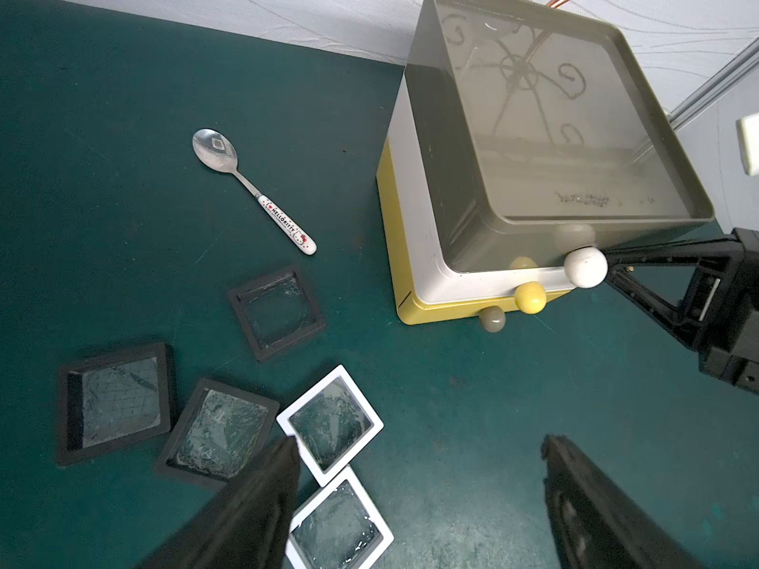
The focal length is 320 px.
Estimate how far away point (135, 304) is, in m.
0.285
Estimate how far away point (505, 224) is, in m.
0.174
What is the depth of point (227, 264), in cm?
32.0
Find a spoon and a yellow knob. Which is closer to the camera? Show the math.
Spoon: at (213, 147), depth ≈ 34.2 cm
Yellow knob: at (529, 293), depth ≈ 28.2 cm
Comparison: 28.2 < 34.2
Closer: yellow knob
